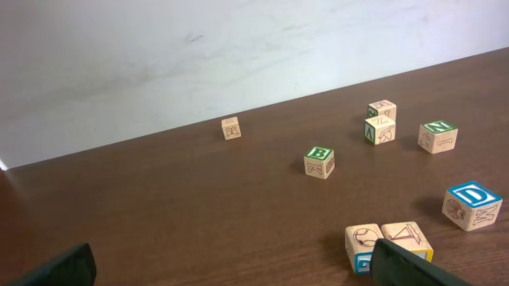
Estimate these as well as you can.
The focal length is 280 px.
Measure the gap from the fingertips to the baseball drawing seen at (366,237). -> around 7.9 inches
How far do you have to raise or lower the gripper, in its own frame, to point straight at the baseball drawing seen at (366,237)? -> down by 4.1 inches
